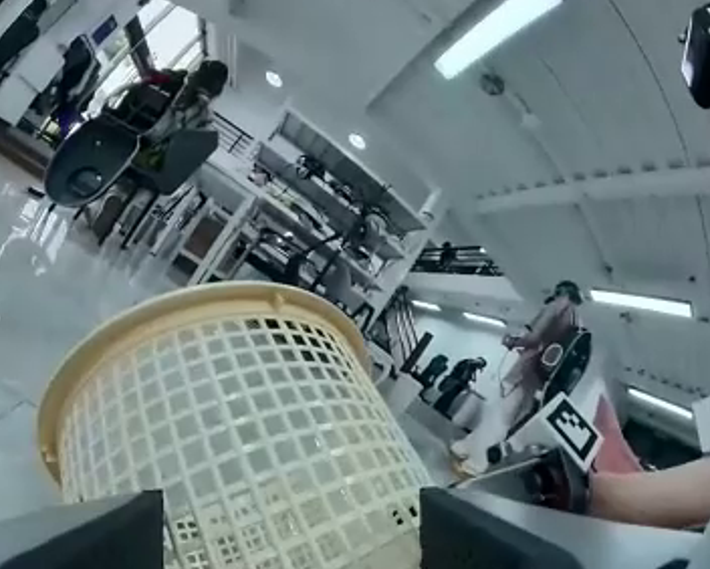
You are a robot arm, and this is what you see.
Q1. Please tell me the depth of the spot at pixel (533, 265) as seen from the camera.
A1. 14.6 ft.

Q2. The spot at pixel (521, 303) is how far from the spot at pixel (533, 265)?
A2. 2.8 ft.

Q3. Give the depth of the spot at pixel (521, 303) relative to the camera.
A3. 16.5 ft.

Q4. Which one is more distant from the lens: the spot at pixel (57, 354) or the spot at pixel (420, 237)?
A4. The spot at pixel (420, 237).

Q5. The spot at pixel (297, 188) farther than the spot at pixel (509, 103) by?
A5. 2.1 ft.

